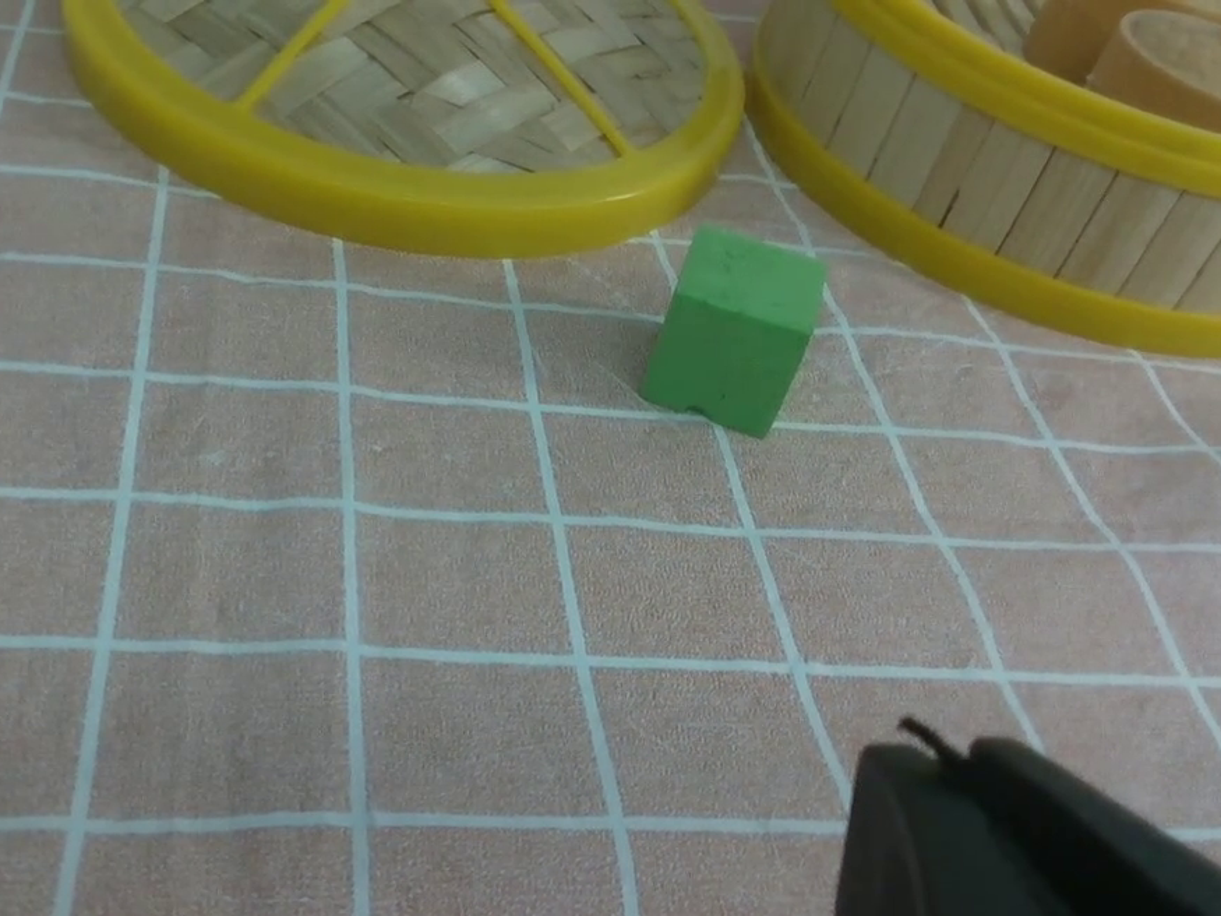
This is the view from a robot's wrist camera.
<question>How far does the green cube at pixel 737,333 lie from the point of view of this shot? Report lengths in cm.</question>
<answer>~30.3 centimeters</answer>
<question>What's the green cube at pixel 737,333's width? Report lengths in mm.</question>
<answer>~34 millimeters</answer>
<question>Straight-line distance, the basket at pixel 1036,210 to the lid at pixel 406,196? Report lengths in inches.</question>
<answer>~7.1 inches</answer>
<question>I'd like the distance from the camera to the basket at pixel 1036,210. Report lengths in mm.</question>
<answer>~363 millimeters</answer>
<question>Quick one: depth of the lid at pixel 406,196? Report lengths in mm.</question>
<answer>~338 millimeters</answer>
